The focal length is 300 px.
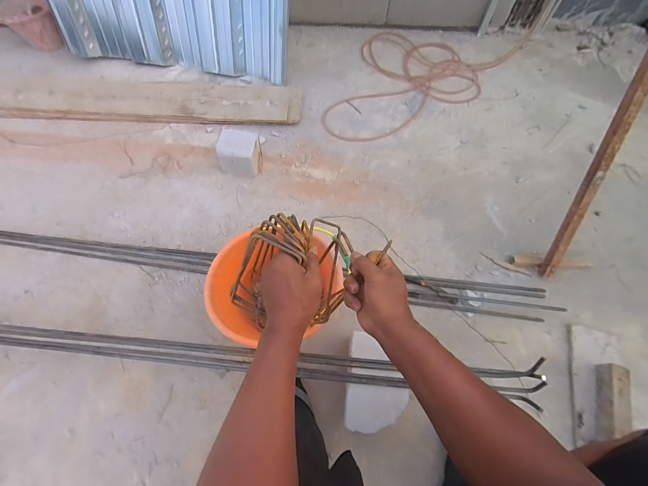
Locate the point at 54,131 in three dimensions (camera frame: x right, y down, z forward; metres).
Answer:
(-1.139, -0.473, 1.286)

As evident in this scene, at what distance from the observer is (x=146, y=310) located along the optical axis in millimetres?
918

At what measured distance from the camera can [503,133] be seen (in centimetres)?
131.9

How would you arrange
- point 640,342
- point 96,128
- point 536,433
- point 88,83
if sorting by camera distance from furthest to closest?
point 88,83, point 96,128, point 640,342, point 536,433

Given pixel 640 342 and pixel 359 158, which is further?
pixel 359 158

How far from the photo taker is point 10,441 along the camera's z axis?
73.3cm

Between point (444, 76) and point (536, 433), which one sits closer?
point (536, 433)

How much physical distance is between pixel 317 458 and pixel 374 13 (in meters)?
2.03

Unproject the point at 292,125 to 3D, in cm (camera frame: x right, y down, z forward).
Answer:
(-13.5, -51.1, 132.0)

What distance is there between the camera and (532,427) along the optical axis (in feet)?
1.04

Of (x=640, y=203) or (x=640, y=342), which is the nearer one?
(x=640, y=342)

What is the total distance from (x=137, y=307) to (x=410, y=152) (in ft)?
3.73

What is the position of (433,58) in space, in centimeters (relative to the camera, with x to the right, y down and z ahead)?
(57.0, -96.1, 158.1)

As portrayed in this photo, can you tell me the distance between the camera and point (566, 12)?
1.81 meters

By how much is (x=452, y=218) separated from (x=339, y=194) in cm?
41.5

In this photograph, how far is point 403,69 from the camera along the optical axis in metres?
1.53

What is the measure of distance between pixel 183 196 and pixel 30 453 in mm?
801

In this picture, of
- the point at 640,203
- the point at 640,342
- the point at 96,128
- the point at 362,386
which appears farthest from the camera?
the point at 96,128

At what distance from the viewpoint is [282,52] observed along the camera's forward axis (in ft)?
4.41

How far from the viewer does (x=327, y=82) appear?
1.45 meters

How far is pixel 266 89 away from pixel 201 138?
0.36m

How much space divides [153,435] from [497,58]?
2164 mm

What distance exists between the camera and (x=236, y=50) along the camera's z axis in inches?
57.09
